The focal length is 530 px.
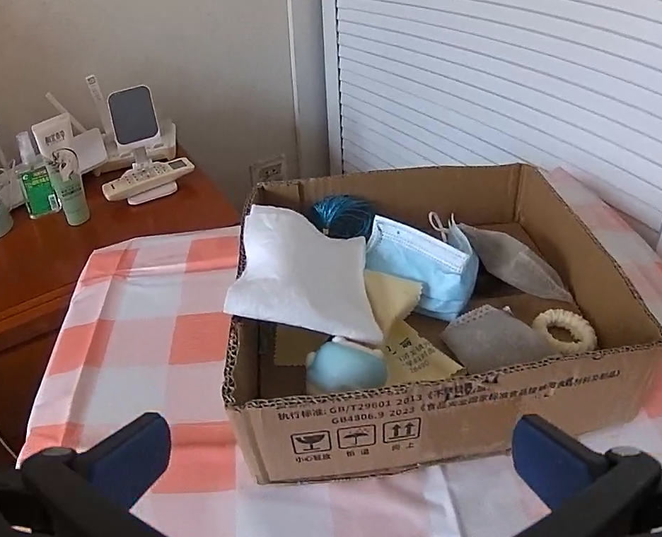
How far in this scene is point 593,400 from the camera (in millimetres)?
277

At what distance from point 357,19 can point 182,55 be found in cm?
32.7

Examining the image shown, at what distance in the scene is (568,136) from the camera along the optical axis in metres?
0.58

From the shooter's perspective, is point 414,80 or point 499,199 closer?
point 499,199

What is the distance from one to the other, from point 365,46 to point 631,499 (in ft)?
3.05

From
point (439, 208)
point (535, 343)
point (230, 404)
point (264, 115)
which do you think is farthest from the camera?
point (264, 115)

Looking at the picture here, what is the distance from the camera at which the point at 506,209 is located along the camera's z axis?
48.6 cm

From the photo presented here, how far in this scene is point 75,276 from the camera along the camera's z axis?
57.9 centimetres

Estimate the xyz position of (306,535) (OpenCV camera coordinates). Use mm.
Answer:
(-14, 149, 269)

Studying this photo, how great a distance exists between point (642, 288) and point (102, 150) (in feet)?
2.55

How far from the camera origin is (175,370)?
1.237 ft

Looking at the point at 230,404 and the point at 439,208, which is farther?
the point at 439,208

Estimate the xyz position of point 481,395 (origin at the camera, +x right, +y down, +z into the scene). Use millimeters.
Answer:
(78, 65, 260)

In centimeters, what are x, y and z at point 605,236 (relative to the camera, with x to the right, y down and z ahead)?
(27.7, -3.5, 48.2)

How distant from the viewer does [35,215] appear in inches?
27.71

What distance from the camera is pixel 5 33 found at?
702 millimetres

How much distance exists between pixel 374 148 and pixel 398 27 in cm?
26.0

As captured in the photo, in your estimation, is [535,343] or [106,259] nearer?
[535,343]

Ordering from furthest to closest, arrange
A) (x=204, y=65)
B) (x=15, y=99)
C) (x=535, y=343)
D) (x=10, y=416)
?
1. (x=204, y=65)
2. (x=15, y=99)
3. (x=10, y=416)
4. (x=535, y=343)

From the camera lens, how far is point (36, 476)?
7.8 centimetres

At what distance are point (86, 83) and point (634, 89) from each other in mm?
781

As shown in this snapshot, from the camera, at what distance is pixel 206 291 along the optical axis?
0.45m

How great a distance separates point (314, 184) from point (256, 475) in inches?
10.19
